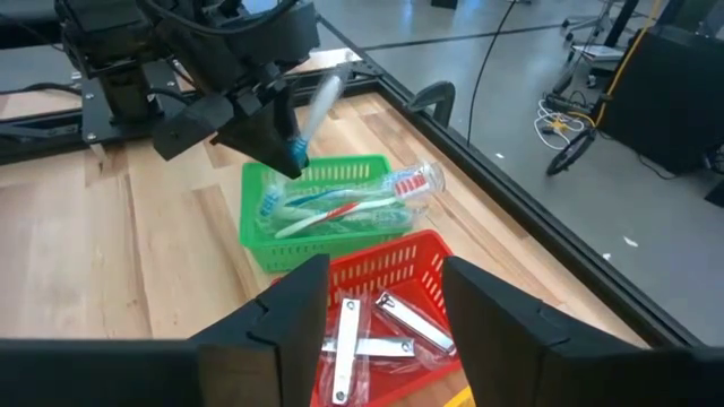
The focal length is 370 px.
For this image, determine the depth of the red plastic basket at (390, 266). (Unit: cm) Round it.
33 cm
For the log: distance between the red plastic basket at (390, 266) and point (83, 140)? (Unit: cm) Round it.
42 cm
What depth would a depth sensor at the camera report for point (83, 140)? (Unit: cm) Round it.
46 cm
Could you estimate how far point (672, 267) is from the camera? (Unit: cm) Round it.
148 cm
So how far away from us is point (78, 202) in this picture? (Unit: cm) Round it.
40 cm
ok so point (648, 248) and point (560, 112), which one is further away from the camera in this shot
point (560, 112)
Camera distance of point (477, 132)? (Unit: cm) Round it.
213 cm
